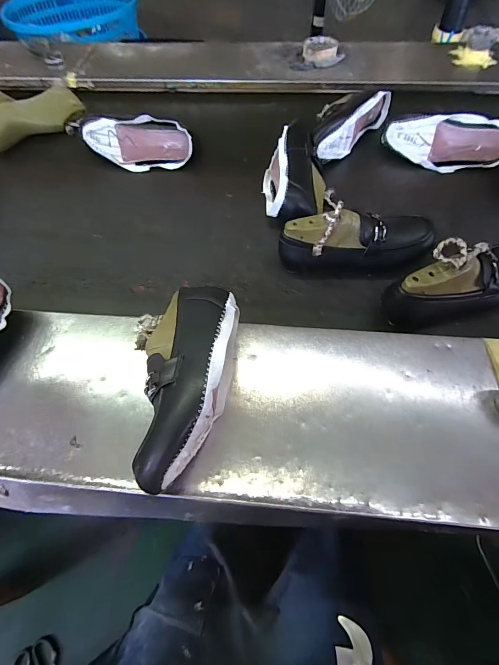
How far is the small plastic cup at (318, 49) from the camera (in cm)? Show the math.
Edge pixels: (302, 50), (338, 50)
Physical span ≈ 9.0 cm
Span in the image = 338 - 302 = 36 px
Focal length ≈ 330 px
Distance = focal length × physical span / span in the image = 330 × 9.0 / 36 = 82.5 cm
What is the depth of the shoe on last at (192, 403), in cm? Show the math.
Edge pixels: (186, 286), (164, 491)
Physical span ≈ 24.1 cm
Span in the image = √((186 - 164)² + (491 - 286)²) = 206 px
Distance = focal length × physical span / span in the image = 330 × 24.1 / 206 = 38.6 cm
